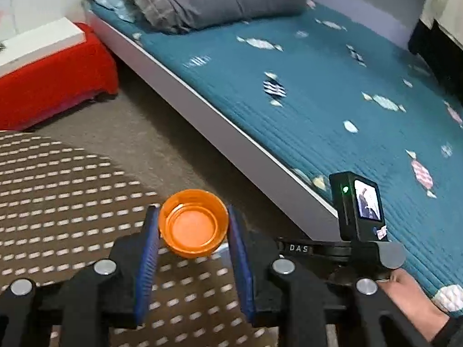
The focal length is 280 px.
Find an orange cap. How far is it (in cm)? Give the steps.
Position in the image: (193, 229)
Edges: (193, 188), (193, 257)
Size in pixels = 257 - 188 = 69 px
Actual size: about 3.1 cm
Depth = focal length * actual size / size in pixels = 280 * 3.1 / 69 = 12.6 cm
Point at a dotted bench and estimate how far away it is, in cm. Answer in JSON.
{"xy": [7, 203], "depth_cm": 19.1}
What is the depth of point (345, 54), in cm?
98.0
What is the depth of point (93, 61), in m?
1.170
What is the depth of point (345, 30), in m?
1.167
